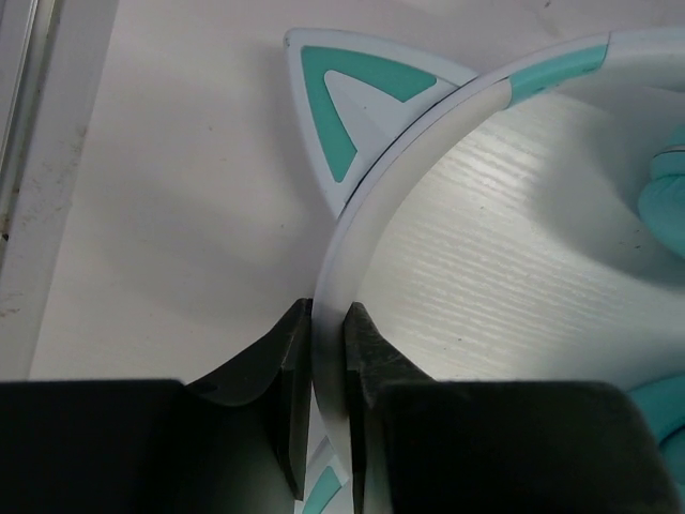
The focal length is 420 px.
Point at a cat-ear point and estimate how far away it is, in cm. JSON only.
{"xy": [343, 96], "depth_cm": 12.0}
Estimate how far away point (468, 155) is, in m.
0.143
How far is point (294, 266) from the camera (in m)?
0.151
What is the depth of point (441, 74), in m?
0.117
